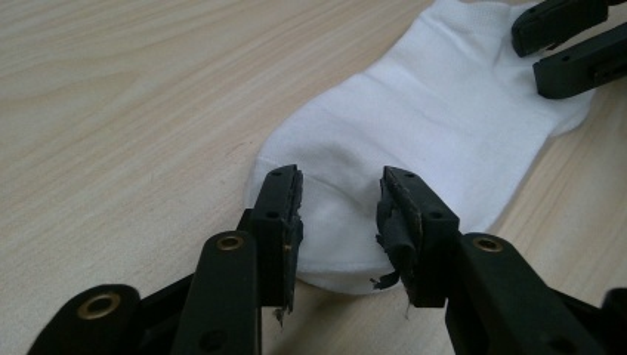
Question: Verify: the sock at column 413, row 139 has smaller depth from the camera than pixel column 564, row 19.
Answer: yes

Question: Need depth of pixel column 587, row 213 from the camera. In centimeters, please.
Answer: approx. 13.3 centimeters

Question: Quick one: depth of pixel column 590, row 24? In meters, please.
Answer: approx. 0.163 meters

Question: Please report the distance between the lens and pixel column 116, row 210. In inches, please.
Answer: approx. 4.3 inches

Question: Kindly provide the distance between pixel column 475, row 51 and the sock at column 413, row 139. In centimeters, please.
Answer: approx. 8.3 centimeters

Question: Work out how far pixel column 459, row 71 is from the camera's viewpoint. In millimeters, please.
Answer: approx. 161 millimeters

